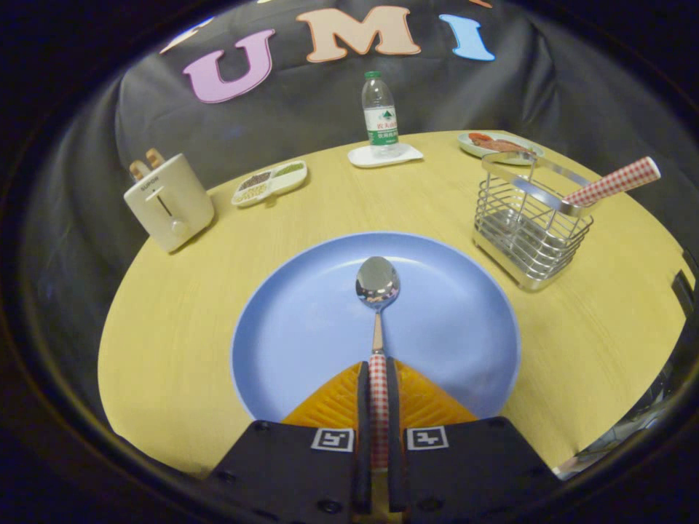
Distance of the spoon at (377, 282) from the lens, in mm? 191 mm
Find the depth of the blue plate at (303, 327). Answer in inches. 7.3 in
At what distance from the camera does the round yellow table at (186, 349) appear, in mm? 194 mm
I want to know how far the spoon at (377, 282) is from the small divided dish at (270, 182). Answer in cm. 36.0 cm
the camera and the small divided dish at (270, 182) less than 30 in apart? yes
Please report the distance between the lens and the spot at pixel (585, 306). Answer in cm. 13.2 cm
